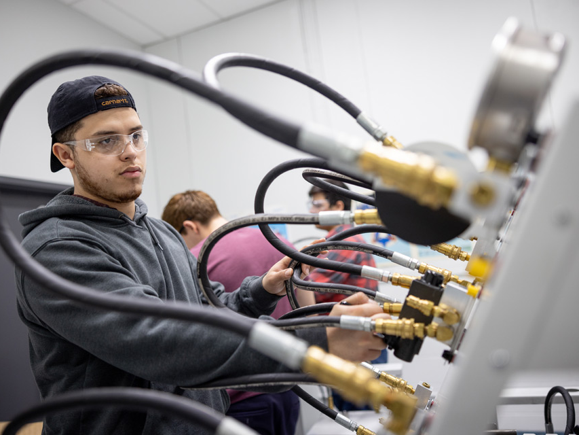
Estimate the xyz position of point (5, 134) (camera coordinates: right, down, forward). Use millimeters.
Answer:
(-1756, -515, 2613)

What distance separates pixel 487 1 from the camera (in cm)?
285

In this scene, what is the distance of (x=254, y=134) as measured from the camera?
11.0ft

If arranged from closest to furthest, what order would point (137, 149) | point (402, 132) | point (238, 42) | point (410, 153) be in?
point (410, 153)
point (137, 149)
point (402, 132)
point (238, 42)

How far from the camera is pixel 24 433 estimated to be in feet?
4.87

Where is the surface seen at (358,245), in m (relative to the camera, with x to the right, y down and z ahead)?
(0.12, 0.05, 0.72)

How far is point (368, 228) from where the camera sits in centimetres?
74

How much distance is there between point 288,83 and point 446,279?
9.96ft

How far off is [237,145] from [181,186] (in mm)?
648

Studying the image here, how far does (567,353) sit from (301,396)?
20.2 inches

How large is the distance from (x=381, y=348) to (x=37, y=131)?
2.99 m

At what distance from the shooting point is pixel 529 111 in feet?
1.10

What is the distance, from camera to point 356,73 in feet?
10.5

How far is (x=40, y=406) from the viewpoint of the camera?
418mm

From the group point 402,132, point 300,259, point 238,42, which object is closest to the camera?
point 300,259

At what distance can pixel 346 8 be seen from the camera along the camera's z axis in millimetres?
3266

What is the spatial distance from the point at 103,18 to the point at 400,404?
3.97m

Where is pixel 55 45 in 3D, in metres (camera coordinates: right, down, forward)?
(-1.71, -1.25, 3.09)

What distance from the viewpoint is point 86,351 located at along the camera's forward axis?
76cm

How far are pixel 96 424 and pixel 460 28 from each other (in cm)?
312

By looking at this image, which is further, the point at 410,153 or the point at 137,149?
the point at 137,149

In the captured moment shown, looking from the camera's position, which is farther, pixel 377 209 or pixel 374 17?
pixel 374 17

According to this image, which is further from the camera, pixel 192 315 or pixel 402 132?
pixel 402 132
